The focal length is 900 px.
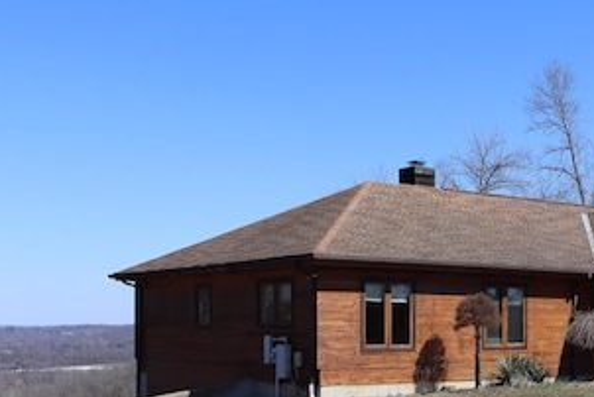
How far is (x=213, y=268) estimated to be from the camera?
2095cm

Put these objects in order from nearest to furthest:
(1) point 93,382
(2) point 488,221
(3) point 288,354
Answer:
(3) point 288,354
(2) point 488,221
(1) point 93,382

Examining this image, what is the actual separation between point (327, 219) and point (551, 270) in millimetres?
5328

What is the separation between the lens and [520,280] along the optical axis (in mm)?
20610

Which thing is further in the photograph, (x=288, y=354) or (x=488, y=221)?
(x=488, y=221)

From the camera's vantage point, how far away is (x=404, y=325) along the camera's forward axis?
19.0 metres

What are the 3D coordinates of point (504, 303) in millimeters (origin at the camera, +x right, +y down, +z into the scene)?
(4777, 2413, 20371)

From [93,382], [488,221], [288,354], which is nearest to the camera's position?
[288,354]

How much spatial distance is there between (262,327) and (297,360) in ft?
5.85

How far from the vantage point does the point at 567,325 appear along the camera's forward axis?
2127 centimetres

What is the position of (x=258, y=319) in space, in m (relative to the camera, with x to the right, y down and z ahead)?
(-0.84, 2.68, 20.02)

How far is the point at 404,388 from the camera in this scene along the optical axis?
18647 millimetres

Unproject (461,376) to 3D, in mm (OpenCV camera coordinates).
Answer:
(3604, 3911, 19413)

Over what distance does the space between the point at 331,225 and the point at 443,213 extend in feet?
12.8

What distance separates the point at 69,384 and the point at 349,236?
5707 cm

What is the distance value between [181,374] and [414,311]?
22.7 ft

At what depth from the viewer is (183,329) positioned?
75.7 feet

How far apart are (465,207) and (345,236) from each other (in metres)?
5.65

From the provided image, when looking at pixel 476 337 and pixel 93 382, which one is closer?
pixel 476 337

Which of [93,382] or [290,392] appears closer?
[290,392]

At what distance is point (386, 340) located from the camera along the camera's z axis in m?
18.6

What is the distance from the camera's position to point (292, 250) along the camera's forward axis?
18586 mm

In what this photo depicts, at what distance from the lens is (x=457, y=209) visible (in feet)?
75.8
